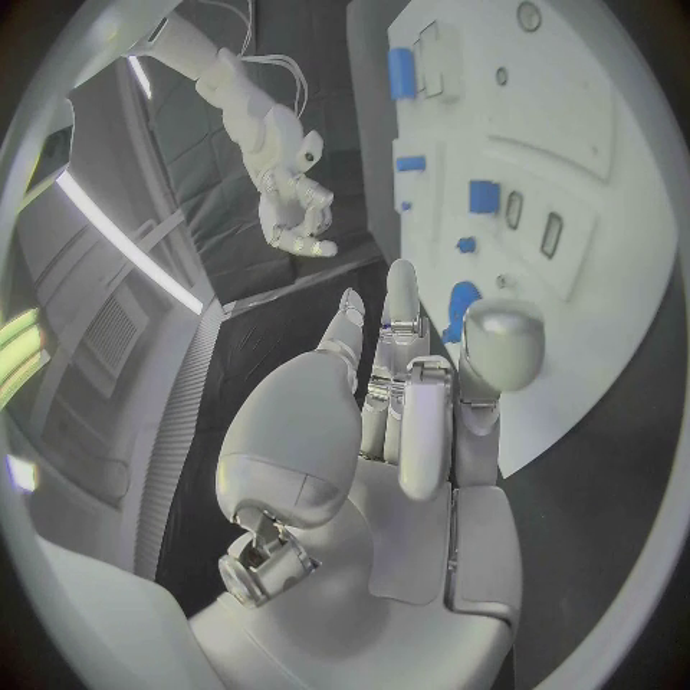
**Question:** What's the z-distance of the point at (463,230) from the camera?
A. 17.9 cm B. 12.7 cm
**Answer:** A. 17.9 cm

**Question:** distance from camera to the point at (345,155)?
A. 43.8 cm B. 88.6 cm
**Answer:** B. 88.6 cm

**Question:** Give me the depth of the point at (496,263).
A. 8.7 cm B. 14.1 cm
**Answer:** B. 14.1 cm

